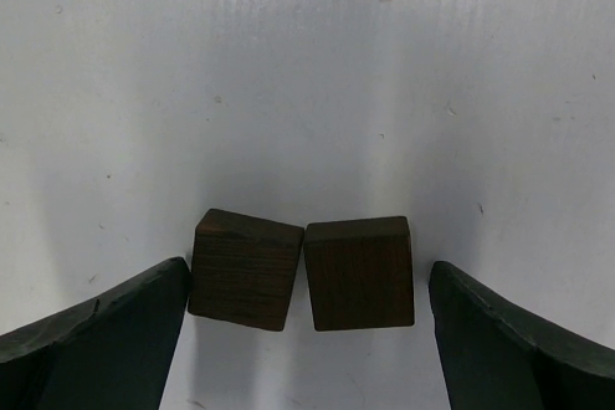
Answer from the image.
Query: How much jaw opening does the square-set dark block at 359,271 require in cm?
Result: Approx. 2.9 centimeters.
